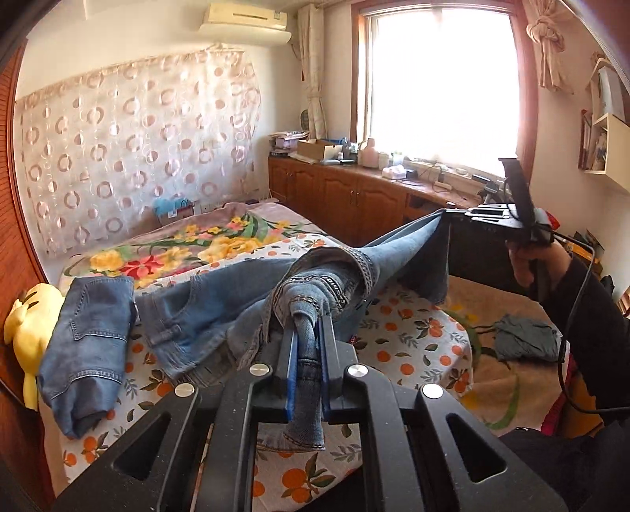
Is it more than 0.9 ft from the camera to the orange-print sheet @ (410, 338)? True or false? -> True.
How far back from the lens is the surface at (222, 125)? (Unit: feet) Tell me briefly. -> The surface at (222, 125) is at a depth of 5.7 ft.
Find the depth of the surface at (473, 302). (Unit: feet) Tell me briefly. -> The surface at (473, 302) is at a depth of 2.3 ft.
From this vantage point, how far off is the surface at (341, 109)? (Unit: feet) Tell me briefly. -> Relative to the camera, the surface at (341, 109) sits at a depth of 6.0 ft.
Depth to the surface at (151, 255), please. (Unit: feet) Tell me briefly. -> From where the picture was taken, the surface at (151, 255) is about 3.2 ft away.
